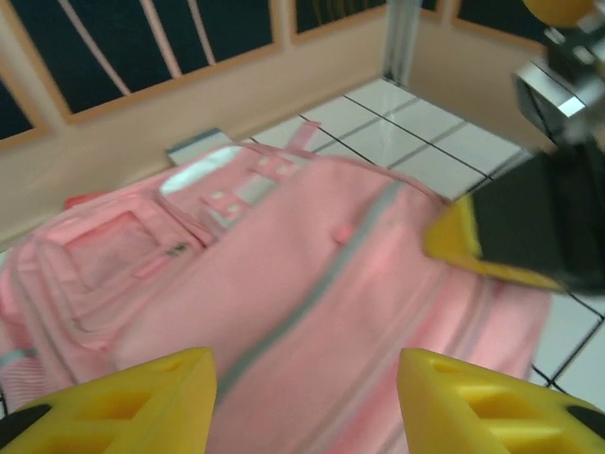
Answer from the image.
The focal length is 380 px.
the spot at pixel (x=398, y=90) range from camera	68.5 cm
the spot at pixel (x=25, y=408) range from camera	6.5 cm
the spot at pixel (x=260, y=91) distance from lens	61.3 cm
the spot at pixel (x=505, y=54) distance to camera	58.8 cm
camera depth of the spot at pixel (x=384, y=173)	26.4 cm
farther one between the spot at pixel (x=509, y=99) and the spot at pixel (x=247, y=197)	the spot at pixel (x=509, y=99)
